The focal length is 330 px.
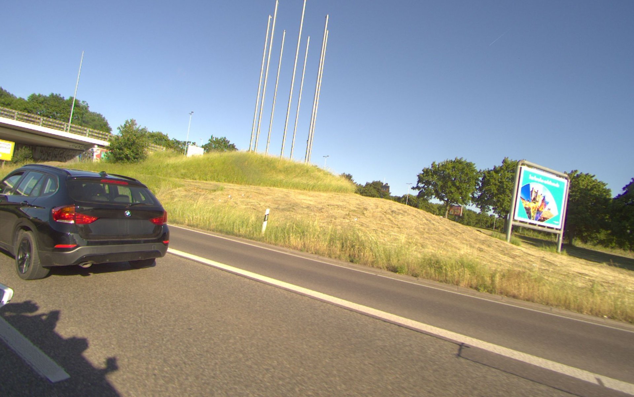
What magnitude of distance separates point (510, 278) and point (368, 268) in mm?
3638

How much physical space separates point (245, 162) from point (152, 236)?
30299mm

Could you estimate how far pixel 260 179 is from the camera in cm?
2994

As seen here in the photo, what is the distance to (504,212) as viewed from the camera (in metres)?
61.9

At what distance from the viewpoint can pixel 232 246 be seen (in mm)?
9798

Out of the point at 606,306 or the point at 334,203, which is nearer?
the point at 606,306

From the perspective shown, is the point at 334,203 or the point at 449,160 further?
the point at 449,160

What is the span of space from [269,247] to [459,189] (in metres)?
73.3

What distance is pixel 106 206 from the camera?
12.8ft

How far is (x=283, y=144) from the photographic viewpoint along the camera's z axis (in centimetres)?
3858

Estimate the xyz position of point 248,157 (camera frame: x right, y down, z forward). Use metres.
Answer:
(-7.48, -5.09, 34.59)

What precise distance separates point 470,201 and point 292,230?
61.9 m

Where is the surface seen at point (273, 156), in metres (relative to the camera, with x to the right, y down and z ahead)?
(-5.21, -5.63, 37.45)

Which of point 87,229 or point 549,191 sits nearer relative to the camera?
point 87,229

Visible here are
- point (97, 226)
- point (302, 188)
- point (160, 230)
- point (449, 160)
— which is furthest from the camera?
point (449, 160)

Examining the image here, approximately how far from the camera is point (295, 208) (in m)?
20.0

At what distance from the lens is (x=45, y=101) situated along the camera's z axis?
2429 inches

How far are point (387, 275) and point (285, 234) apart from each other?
12.9ft

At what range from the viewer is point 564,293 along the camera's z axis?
7864mm

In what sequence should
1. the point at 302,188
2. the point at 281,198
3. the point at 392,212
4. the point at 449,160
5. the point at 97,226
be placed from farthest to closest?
the point at 449,160, the point at 302,188, the point at 392,212, the point at 281,198, the point at 97,226

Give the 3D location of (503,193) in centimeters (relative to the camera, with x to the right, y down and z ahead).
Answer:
(3525, -252, 6196)

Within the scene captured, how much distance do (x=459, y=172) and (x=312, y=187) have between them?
42597mm

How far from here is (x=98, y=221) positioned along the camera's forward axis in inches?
154
